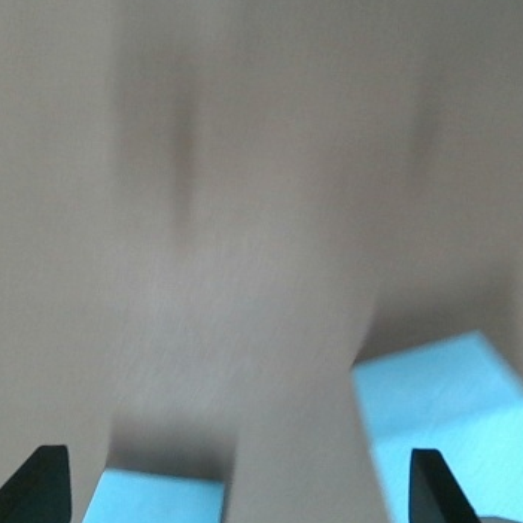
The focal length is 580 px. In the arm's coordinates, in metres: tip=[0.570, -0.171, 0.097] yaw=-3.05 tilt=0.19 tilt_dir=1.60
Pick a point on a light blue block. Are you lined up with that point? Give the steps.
Light blue block: at (447, 395)
Going straight down, the gripper lands at: (255, 336)
Error right in the image ~ 0.077 m
Error up in the image ~ -0.008 m
Image right, in the arm's axes = (cos(yaw), sin(yaw)) = (cos(-3.05), sin(-3.05)) = (-0.996, -0.091)
Image up, in the arm's axes = (-sin(yaw), cos(yaw)) = (0.091, -0.996)
Move = error right * image right + error up * image up = 0.077 * (-0.996, -0.091) + (-0.008) * (0.091, -0.996) = (-0.077, 0.001) m
Target = tip + move = (0.570, -0.171) + (-0.077, 0.001) = (0.493, -0.170) m
Distance to move = sqrt((-0.077)**2 + 0.001**2) = 0.077 m
Lined up (within 0.02 m)? 0.077 >= 0.02, so no
